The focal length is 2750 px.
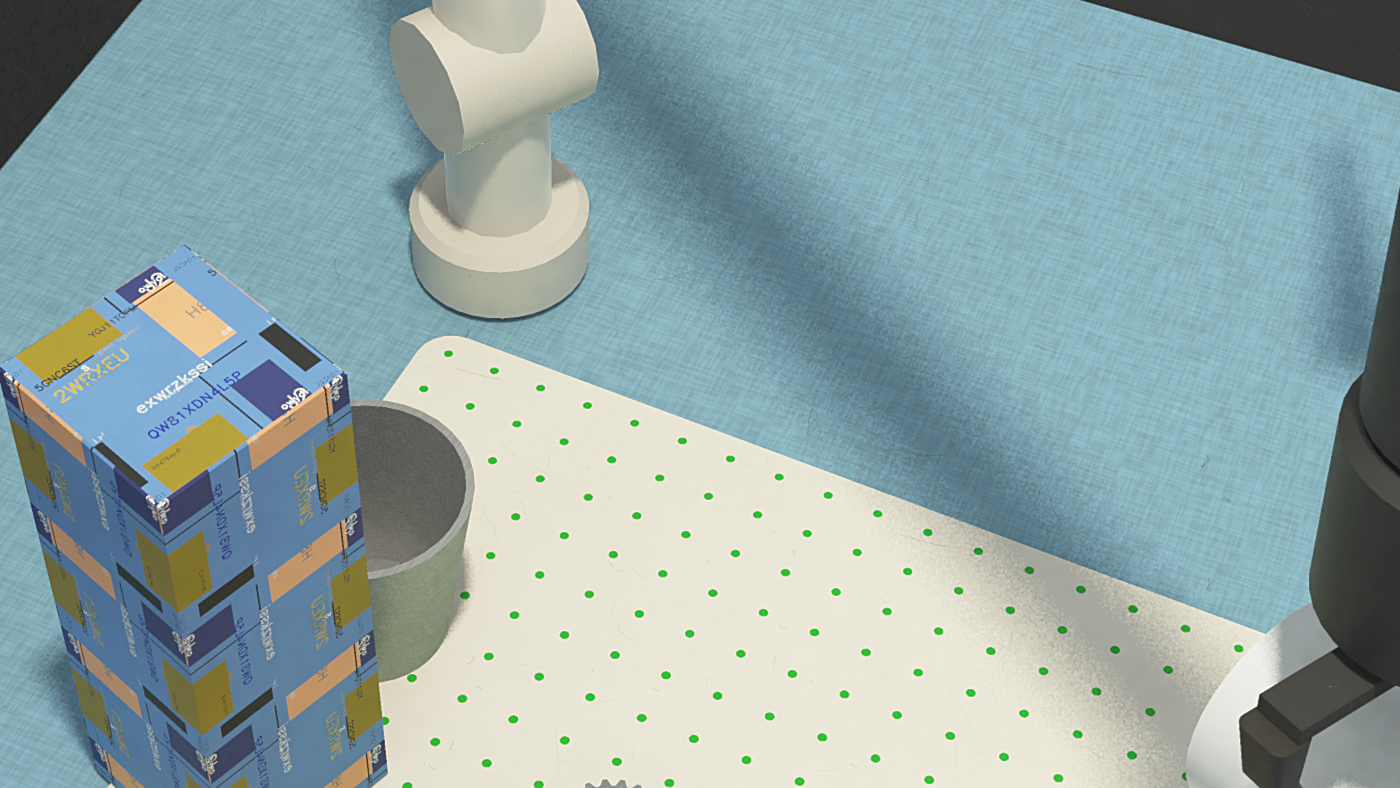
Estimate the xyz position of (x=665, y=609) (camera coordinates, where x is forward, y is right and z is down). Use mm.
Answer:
(1016, -13, 80)

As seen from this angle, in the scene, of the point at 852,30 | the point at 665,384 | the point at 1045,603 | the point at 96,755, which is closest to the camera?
the point at 96,755

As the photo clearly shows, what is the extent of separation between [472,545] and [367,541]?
0.134 ft

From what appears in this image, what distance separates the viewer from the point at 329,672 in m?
0.894

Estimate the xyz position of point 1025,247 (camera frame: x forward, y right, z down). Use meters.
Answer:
(1.147, 0.135, -0.061)

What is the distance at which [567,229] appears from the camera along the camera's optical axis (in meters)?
1.097

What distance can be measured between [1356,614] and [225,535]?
330 mm

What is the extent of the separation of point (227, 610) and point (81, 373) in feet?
0.278

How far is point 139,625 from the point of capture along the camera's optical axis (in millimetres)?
840

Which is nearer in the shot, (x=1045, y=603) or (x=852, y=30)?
(x=1045, y=603)

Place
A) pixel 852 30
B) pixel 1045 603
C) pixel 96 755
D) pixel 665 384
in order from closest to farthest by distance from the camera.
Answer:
pixel 96 755, pixel 1045 603, pixel 665 384, pixel 852 30

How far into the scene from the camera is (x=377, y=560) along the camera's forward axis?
102.2 centimetres

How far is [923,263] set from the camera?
1.139 m

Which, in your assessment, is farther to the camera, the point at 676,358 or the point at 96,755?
the point at 676,358

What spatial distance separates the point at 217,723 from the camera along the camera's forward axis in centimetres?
85.9

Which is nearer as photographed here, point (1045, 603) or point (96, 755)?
point (96, 755)

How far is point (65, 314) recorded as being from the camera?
1106 millimetres

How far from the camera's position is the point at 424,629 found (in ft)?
3.194

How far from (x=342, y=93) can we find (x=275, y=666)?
394 mm

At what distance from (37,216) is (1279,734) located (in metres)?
0.654

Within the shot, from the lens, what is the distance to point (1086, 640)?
101.3 cm

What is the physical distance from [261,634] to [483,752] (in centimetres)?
14.7

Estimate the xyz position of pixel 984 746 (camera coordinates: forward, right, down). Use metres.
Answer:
(0.981, 0.101, 0.126)
